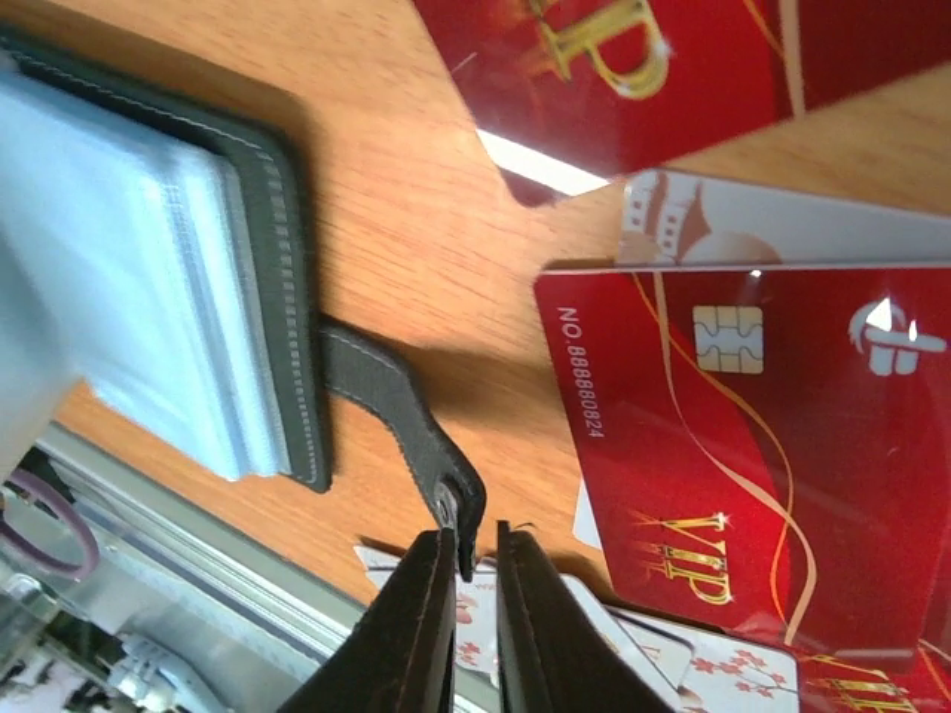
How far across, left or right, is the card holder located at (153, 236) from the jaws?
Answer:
Maybe 5 centimetres left.
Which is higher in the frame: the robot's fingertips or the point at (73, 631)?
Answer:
The robot's fingertips are higher in the frame.
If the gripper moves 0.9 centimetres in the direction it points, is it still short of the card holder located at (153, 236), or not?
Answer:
Yes
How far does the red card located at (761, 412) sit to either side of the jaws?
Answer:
Around 4 centimetres right.
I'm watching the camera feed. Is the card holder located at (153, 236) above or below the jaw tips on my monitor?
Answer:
In the photo, the card holder located at (153, 236) is above the jaw tips.
